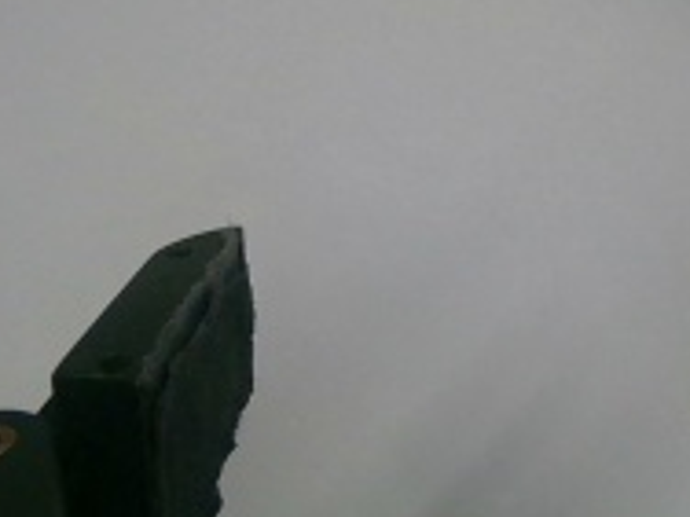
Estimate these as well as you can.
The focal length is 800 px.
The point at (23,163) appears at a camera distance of 9 inches.
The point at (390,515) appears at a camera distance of 7 inches.
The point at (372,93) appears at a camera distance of 10 inches.
